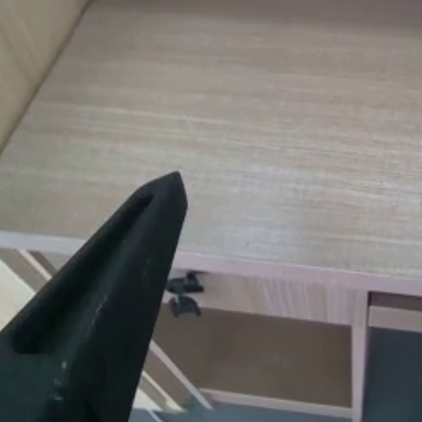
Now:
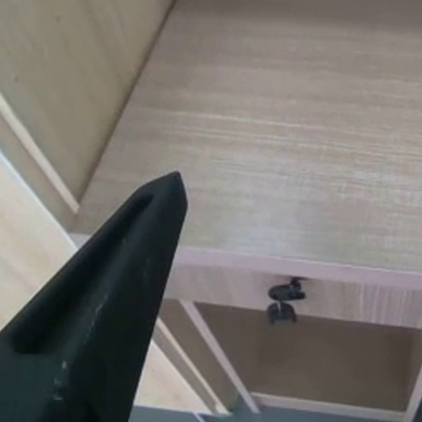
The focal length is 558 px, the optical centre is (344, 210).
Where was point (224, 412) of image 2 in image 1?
[177, 408]
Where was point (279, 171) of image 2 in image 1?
[176, 165]
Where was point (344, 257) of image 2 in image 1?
[231, 249]
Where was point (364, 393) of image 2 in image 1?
[313, 390]
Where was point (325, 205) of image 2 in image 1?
[218, 198]
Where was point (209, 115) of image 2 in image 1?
[113, 109]
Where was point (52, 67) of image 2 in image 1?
out of view
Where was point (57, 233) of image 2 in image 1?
out of view
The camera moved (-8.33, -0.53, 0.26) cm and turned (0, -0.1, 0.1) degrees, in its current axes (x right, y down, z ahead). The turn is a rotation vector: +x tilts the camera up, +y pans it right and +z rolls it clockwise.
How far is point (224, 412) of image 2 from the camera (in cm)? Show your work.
Same point in image 1: (177, 408)
Lens distortion: small
Without the rotation = (177, 408) rotated by (0, 0.1, -0.1) degrees = (178, 408)
Disparity in x = 178 - 224 = -46 px
Pixels from centre = 178 - 344 = -166 px
Depth = (focal length * move right - pixels from centre * move ahead) / disparity = (558 * (-8.33) - (-166) * 0.26) / (-46) = (-4648.14 - (-43.16)) / (-46) = -4604.98 / (-46) = 100.1 cm
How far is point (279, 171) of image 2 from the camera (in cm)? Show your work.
Same point in image 1: (176, 165)
Lens distortion: small
Without the rotation = (176, 165) rotated by (0, 0.1, -0.1) degrees = (177, 165)
Disparity in x = 177 - 279 = -102 px
Pixels from centre = 177 - 344 = -167 px
Depth = (focal length * move right - pixels from centre * move ahead) / disparity = (558 * (-8.33) - (-167) * 0.26) / (-102) = (-4648.14 - (-43.42)) / (-102) = -4604.72 / (-102) = 45.1 cm
